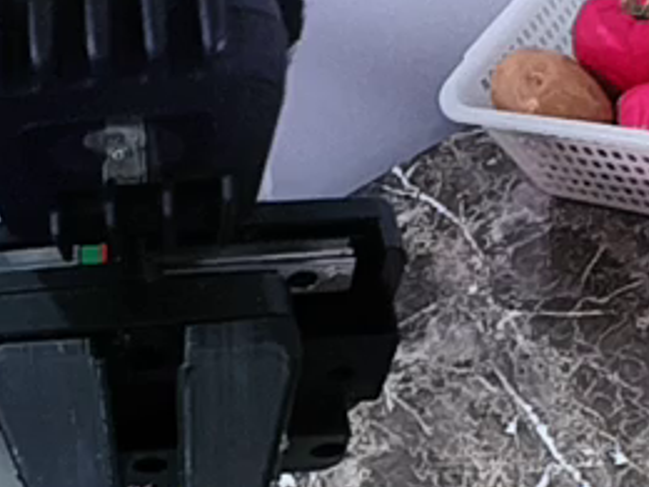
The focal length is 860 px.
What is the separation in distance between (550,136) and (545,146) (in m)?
0.021

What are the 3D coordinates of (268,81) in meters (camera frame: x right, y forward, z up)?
(-0.006, 0.090, 0.017)

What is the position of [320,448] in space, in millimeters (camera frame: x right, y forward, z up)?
(-1, 189, -46)

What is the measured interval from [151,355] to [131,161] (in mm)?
53

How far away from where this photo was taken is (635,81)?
0.526 m

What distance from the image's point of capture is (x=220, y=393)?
136 millimetres

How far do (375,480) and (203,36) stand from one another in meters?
0.450

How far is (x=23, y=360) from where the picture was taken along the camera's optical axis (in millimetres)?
132

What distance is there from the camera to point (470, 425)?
19.60 inches

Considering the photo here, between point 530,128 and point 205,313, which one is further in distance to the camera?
point 530,128

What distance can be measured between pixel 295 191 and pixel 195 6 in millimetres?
696

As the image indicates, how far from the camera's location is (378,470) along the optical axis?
1.655 feet

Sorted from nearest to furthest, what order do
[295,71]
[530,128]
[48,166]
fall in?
[48,166]
[530,128]
[295,71]

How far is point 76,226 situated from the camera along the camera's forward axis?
13.0 centimetres

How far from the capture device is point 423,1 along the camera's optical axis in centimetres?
71.3

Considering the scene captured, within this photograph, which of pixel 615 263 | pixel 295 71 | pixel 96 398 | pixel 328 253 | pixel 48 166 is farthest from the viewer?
pixel 295 71

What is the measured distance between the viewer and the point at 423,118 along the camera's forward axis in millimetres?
769

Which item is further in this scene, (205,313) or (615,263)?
(615,263)

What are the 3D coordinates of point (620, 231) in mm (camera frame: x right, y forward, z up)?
(198, 554, 12)

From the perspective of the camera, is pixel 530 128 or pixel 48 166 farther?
pixel 530 128

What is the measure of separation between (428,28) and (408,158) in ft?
0.407

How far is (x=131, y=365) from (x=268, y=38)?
78 mm

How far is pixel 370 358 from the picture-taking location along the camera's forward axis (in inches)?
6.76
